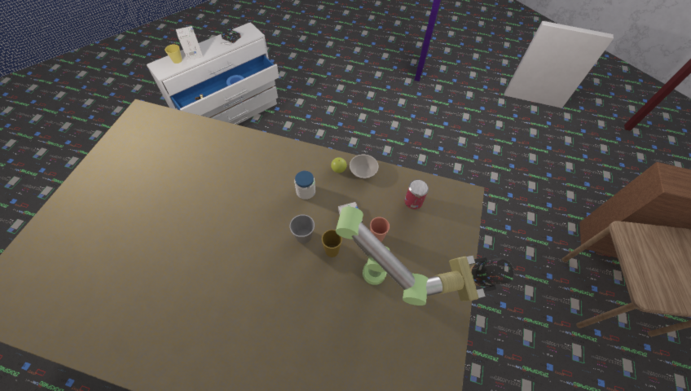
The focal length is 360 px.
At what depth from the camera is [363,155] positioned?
152.0 cm

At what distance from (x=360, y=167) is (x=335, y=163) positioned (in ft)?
0.397

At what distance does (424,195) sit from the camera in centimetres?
135.4

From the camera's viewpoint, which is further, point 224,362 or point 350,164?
point 350,164

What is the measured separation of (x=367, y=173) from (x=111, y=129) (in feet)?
3.829

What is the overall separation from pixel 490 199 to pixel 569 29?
121.2 cm

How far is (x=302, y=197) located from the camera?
1426 millimetres

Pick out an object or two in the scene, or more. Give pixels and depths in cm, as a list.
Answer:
- jar (305, 185): 135.8 cm
- can (416, 194): 134.0 cm
- cup (379, 227): 134.6 cm

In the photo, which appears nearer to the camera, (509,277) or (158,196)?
(509,277)

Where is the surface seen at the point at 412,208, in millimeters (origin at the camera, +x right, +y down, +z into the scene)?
(267, 50, 1421)

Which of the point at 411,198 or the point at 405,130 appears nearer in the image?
the point at 411,198

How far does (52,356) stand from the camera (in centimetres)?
111.8

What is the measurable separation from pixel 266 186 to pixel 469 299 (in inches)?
34.64

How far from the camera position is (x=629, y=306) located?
1.600m

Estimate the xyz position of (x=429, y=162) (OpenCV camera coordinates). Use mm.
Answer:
(590, -231, 2503)

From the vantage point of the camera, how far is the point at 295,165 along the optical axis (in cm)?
152.8

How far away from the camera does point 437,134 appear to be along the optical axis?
2.639 meters

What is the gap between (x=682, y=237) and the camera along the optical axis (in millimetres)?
1731
